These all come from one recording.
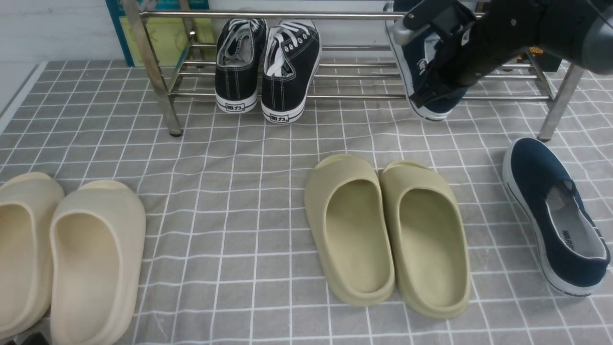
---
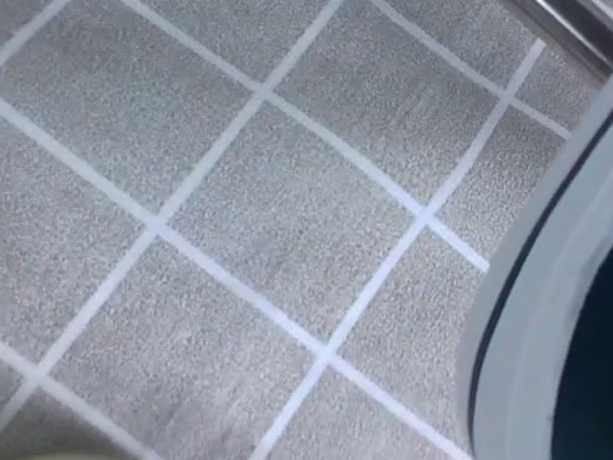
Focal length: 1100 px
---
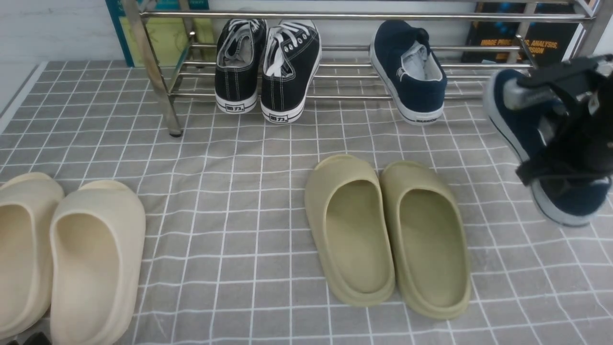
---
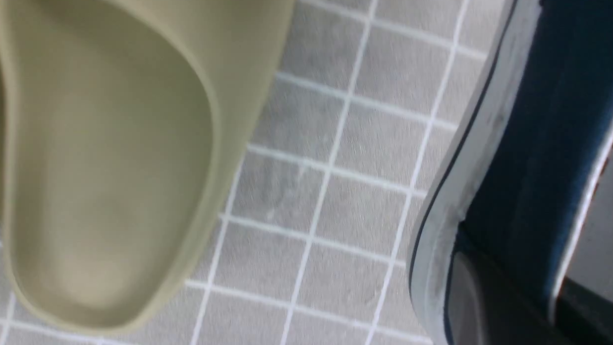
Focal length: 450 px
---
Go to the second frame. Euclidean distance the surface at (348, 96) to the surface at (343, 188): 2.3 centimetres
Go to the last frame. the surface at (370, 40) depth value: 24.1 centimetres
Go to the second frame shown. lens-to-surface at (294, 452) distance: 24.4 centimetres
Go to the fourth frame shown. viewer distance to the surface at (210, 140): 20.5 centimetres
